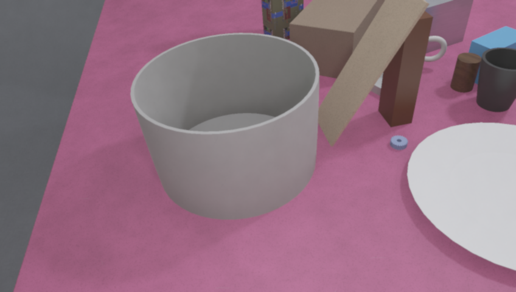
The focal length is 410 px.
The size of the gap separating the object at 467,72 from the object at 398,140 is 17.6 cm.
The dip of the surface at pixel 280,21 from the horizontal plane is 90 degrees.
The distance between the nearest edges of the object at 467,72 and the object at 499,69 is 1.0 cm.
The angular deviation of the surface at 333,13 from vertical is 90 degrees.
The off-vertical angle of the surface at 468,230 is 82 degrees.
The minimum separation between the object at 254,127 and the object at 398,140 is 11.5 cm.
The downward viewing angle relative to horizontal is 40 degrees.
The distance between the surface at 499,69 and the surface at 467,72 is 7.7 cm.
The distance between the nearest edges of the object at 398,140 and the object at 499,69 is 15.9 cm.
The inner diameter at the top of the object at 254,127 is 23.7 cm.
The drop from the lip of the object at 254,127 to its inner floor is 14.7 cm.
